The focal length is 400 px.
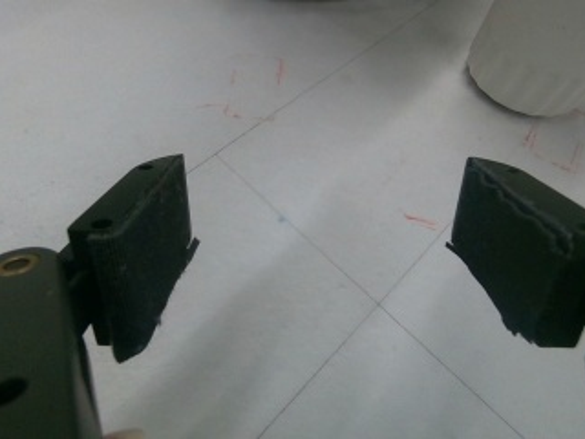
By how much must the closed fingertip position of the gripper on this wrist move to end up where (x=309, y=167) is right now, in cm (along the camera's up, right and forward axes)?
(1.8, 0.2, 6.6)

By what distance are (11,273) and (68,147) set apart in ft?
0.375

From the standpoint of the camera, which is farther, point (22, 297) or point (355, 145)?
point (355, 145)

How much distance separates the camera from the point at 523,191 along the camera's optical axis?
0.084 meters

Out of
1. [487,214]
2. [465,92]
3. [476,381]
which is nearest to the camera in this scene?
[487,214]

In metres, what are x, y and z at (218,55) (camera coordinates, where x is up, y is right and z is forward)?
(0.083, -0.038, 0.202)

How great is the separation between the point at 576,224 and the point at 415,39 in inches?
7.10

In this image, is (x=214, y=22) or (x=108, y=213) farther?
(x=214, y=22)

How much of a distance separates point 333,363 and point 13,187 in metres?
0.140

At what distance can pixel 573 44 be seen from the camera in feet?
0.515

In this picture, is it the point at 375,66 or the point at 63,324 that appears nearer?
the point at 63,324

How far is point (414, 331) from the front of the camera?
0.465 ft

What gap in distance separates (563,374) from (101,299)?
0.498 feet

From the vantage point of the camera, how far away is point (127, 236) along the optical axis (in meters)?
0.076

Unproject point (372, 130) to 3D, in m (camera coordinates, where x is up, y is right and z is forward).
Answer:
(0.042, 0.037, 0.186)

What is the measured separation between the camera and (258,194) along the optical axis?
16.4 cm

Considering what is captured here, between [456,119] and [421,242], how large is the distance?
0.241ft

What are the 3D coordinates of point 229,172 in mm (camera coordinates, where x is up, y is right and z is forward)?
(20, -27, 168)

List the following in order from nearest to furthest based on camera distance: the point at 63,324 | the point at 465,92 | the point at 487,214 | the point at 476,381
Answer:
the point at 63,324, the point at 487,214, the point at 476,381, the point at 465,92

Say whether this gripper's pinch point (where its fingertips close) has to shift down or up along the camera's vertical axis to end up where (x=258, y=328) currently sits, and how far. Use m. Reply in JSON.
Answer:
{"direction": "down", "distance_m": 0.042}

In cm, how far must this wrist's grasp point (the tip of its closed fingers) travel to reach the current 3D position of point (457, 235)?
3.9

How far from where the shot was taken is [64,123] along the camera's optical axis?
0.174m

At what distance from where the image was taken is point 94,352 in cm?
12.9

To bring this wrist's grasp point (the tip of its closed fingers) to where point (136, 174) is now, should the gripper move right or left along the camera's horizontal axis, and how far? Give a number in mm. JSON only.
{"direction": "left", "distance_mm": 43}

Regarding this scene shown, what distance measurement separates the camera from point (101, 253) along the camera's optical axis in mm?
73

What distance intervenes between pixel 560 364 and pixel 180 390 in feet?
0.434

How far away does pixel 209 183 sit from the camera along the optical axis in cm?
16.5
